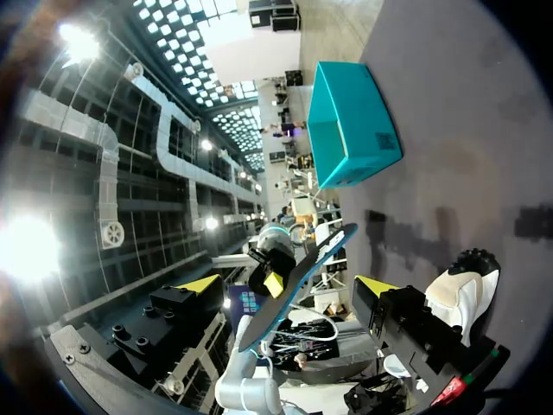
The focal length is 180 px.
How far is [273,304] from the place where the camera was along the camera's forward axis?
0.24 metres

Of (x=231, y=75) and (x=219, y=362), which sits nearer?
(x=231, y=75)

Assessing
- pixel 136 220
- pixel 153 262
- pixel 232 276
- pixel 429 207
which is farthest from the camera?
pixel 232 276

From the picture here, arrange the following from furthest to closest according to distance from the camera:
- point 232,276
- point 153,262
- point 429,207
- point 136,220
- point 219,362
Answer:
point 232,276 > point 219,362 > point 153,262 > point 136,220 > point 429,207

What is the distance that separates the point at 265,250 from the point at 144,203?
5476 millimetres

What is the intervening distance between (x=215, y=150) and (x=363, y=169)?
7.88 meters

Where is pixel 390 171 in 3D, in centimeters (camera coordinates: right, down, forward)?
(26.1, -10.6, 40.8)

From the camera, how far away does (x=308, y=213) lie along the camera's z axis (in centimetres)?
294.0

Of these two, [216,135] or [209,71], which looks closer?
[209,71]

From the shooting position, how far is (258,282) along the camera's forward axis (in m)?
0.36

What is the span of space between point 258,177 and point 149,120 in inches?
200.10

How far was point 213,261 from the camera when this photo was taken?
6.41 meters

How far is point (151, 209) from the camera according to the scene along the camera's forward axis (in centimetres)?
428.6

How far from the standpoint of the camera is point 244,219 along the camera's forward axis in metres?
7.50

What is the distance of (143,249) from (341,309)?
5362 mm

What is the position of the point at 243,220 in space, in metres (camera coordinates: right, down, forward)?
(-1.895, 0.307, 7.473)

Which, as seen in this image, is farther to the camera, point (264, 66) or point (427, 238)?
point (264, 66)

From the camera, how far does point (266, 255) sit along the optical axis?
0.35 m

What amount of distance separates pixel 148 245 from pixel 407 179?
5768mm

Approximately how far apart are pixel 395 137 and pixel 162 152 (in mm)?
5961

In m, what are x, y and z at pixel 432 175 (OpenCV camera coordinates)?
(0.267, -0.070, 0.254)

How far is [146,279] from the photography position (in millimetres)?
3705

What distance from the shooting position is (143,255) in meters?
3.77
